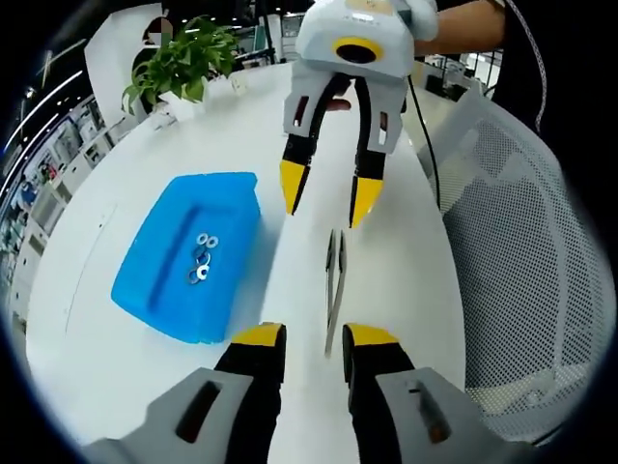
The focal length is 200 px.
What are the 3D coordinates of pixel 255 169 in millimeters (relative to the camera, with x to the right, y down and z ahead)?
(-87, -95, 288)

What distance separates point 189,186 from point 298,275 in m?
0.170

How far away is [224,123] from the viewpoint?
0.423 metres

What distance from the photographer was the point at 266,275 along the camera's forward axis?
0.187 metres

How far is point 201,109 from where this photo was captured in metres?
0.507

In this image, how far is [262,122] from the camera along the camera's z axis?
39.8 centimetres

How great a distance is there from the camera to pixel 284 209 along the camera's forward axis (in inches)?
9.32

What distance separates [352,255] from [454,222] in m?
0.199

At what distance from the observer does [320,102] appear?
0.440 ft

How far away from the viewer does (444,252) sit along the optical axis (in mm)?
193

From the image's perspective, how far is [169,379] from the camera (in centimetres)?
11.8

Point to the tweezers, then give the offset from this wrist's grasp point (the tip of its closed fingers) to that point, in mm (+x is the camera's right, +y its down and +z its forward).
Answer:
[334,280], offset (16, -15, 68)

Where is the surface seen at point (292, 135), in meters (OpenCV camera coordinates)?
(-0.017, -0.078, 0.149)

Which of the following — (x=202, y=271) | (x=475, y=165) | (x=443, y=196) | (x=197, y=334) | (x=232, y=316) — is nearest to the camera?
(x=197, y=334)

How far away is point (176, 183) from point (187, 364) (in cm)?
20.2

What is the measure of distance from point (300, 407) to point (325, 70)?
0.257m

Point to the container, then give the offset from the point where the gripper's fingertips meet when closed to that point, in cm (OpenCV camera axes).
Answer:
(163,280), offset (-17.0, -0.6, 6.3)

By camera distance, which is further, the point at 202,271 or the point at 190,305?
the point at 202,271

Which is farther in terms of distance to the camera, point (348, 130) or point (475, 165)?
point (348, 130)
